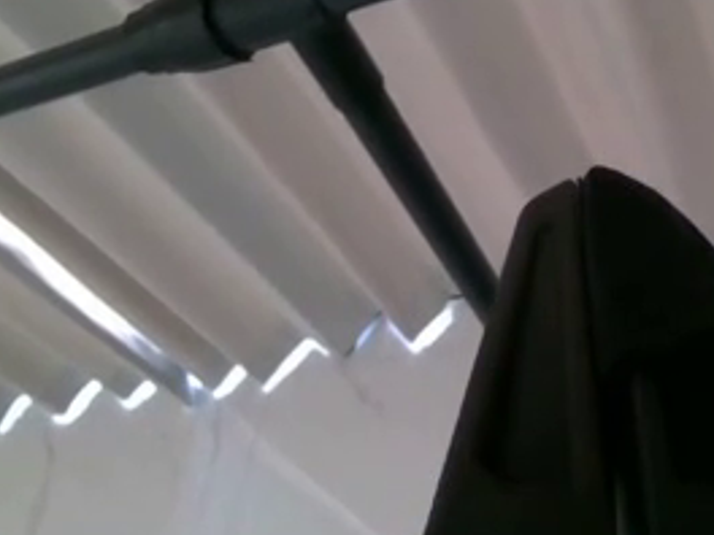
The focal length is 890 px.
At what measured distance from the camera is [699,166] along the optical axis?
4.183ft

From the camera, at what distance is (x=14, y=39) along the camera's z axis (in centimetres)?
122.8

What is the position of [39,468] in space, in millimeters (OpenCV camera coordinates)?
(-652, 421, 1995)

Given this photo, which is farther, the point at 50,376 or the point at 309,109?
the point at 50,376

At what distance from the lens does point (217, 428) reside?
1814mm

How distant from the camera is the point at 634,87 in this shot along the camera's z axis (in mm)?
1176

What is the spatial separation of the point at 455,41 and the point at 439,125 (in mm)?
159

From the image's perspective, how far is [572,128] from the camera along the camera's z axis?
125.2cm

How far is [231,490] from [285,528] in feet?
0.518

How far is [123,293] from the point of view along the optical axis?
5.588 ft

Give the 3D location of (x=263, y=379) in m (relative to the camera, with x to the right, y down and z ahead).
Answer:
(-0.177, 0.223, 1.814)

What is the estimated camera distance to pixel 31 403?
2105 mm

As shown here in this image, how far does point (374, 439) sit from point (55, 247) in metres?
0.640

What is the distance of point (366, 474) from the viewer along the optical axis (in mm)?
1578

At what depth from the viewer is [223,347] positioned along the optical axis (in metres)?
1.740

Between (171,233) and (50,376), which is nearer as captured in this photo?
(171,233)

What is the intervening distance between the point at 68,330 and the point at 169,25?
1575 mm

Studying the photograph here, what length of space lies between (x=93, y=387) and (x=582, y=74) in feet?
4.307

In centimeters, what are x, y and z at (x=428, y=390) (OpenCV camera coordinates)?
(13.3, 22.4, 160.7)

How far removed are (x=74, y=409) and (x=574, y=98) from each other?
1.339 metres
